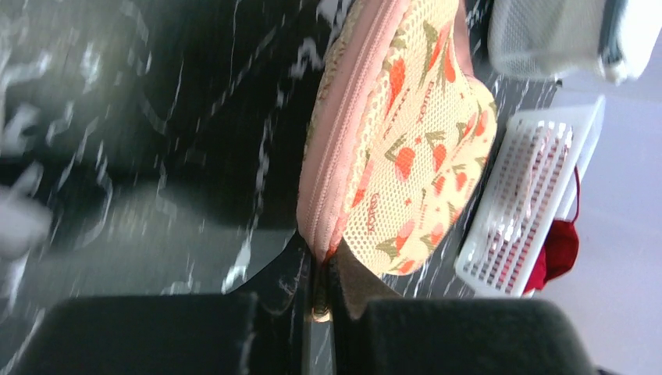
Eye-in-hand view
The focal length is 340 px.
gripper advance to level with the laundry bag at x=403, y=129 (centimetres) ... 4.8
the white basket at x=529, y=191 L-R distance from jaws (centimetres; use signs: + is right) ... 28.9
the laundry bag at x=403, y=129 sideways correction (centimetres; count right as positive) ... 4.0
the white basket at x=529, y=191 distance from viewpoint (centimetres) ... 47.2
